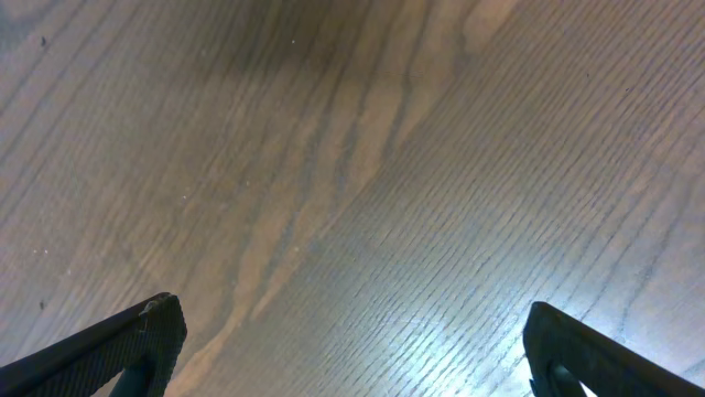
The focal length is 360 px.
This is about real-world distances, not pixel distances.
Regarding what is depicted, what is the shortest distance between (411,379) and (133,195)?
0.230 m

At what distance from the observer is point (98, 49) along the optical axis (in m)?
0.243

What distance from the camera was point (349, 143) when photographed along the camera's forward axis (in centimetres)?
22.4

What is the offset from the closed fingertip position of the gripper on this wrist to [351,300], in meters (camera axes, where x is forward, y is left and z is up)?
(0.141, -0.002, -0.033)

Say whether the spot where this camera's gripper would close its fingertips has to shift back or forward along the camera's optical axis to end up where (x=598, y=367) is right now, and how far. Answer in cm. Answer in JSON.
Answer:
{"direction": "back", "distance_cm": 2.8}

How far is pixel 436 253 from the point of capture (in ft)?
0.733

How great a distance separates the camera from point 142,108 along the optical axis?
0.797 feet

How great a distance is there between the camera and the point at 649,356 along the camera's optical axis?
0.693 ft

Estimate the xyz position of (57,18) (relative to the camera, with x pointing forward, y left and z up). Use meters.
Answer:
(0.244, 0.201, 0.123)

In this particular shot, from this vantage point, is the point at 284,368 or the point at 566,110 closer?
the point at 566,110

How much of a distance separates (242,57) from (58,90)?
0.141 metres

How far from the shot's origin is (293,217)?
0.235m

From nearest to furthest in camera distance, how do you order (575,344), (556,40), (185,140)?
(575,344) < (556,40) < (185,140)

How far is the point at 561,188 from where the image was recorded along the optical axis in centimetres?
20.7

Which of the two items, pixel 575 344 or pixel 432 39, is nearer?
pixel 575 344

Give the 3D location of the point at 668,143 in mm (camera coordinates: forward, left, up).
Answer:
(196, -177, 29)

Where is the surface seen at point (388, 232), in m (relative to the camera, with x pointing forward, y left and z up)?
(0.227, -0.025, -0.022)

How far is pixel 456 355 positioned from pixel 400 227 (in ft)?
0.299

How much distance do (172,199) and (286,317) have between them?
0.114 m

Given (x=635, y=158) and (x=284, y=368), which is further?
(x=284, y=368)

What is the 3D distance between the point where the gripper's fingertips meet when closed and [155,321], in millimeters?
48

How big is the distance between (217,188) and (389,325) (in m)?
0.147

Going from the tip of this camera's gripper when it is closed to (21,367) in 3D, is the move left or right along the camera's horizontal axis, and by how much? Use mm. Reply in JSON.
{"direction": "left", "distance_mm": 57}

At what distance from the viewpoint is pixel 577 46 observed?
0.197 m

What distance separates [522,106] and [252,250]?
0.629 ft

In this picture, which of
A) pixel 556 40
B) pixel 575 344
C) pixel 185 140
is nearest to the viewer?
pixel 575 344

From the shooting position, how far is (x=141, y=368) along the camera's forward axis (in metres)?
0.082
